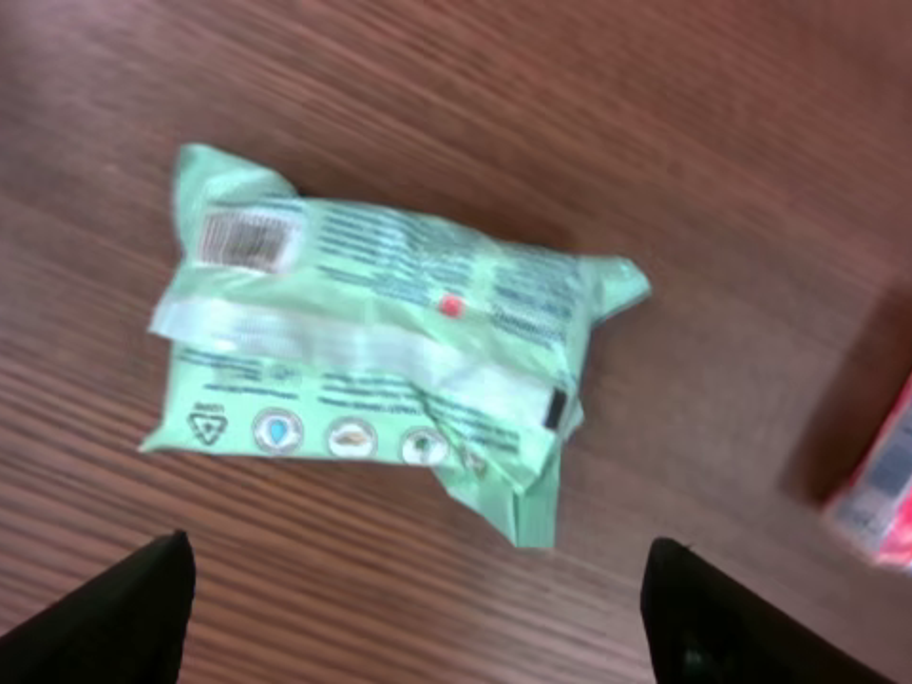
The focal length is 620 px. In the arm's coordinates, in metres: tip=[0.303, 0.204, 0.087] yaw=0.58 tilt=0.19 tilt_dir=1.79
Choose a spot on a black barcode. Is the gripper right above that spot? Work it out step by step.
Black barcode: at (907, 449)
Where the gripper would land: (400, 412)
Offset right in the image ≈ 0.149 m
Offset up in the image ≈ -0.017 m
Image right, in the arm's axes = (cos(yaw), sin(yaw)) = (cos(0.58), sin(0.58)) = (0.836, 0.548)
Image up, in the arm's axes = (-sin(yaw), cos(yaw)) = (-0.548, 0.836)
Move = offset right × image right + offset up × image up = 0.149 × (0.836, 0.548) + (-0.017) × (-0.548, 0.836) = (0.134, 0.067) m
Goal = tip + move = (0.303, 0.204) + (0.134, 0.067) = (0.437, 0.271) m
Distance to move = √(0.134² + 0.067²) = 0.150 m
Lined up (within 0.02 m)? 0.150 ≥ 0.02, so no
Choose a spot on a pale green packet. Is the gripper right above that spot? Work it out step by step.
Pale green packet: at (379, 331)
Where the gripper would land: (400, 412)
Offset right in the image ≈ -0.005 m
Offset up in the image ≈ 0.023 m
Image right, in the arm's axes = (cos(yaw), sin(yaw)) = (cos(0.58), sin(0.58)) = (0.836, 0.548)
Image up, in the arm's axes = (-sin(yaw), cos(yaw)) = (-0.548, 0.836)
Move = offset right × image right + offset up × image up = -0.005 × (0.836, 0.548) + 0.023 × (-0.548, 0.836) = (-0.017, 0.016) m
Goal = tip + move = (0.303, 0.204) + (-0.017, 0.016) = (0.286, 0.220) m
Distance to move = √((-0.017)² + 0.016²) = 0.023 m
Lined up (within 0.02 m)? 0.023 ≥ 0.02, so no
